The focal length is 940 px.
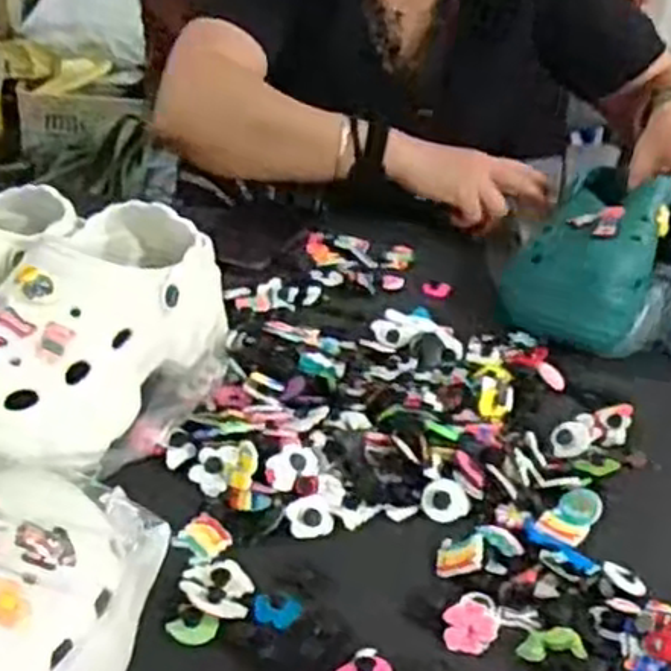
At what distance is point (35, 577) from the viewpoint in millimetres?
387

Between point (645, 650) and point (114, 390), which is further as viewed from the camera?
point (114, 390)

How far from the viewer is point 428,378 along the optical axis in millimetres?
719

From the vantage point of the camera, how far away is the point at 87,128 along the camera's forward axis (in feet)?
8.20

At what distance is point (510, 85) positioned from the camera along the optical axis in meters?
1.15

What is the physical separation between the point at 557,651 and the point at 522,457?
0.531ft

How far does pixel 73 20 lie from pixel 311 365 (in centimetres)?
216.1

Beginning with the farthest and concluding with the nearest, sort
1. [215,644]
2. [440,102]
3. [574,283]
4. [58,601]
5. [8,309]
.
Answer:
[440,102], [574,283], [8,309], [215,644], [58,601]

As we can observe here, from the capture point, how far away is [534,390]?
28.40 inches

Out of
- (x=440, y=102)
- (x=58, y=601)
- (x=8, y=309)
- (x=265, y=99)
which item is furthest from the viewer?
(x=440, y=102)

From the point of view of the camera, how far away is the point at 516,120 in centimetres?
119.3

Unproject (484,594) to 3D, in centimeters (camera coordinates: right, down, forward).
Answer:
(8.3, 14.5, 51.7)

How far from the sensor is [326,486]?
580mm

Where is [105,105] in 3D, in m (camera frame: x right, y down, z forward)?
(-0.600, -0.589, 2.506)

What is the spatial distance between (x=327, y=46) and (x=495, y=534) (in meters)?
0.73

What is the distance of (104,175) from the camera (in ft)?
7.86

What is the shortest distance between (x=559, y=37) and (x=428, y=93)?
0.569ft

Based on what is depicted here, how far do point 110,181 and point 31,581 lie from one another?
2.12 m

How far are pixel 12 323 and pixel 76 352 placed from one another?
0.04 m

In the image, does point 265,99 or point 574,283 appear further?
point 265,99

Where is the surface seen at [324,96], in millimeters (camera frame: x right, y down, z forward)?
(-14, -274, 1141)

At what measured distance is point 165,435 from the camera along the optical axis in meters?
0.60

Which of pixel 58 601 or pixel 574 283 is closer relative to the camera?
pixel 58 601
